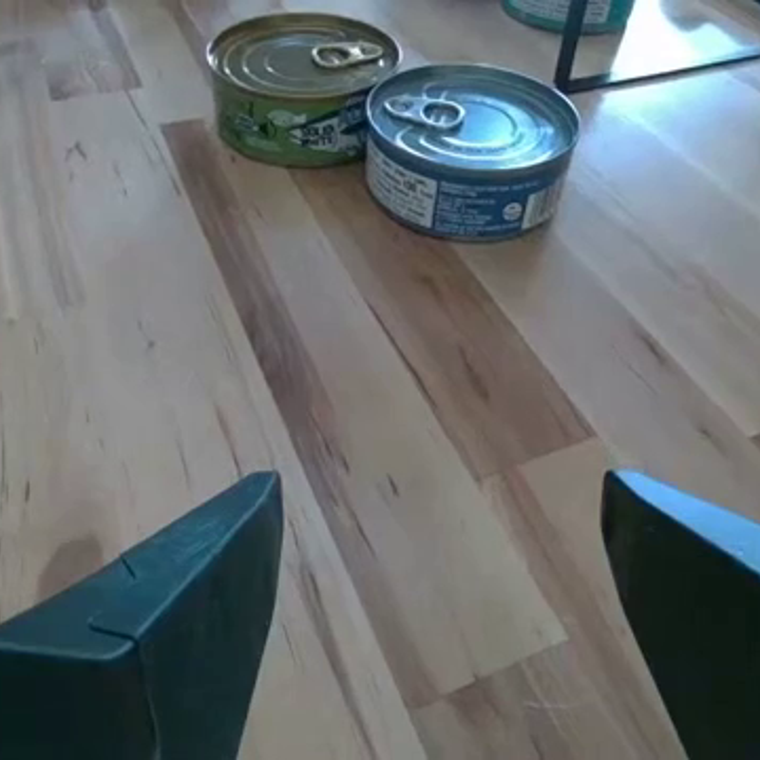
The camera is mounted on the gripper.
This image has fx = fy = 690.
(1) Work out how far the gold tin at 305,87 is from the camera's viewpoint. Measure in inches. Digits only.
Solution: 11
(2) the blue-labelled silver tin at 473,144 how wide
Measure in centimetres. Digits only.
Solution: 8
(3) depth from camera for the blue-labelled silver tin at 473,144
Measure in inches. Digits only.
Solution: 10
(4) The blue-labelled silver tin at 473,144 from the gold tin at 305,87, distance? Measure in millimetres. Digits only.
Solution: 78
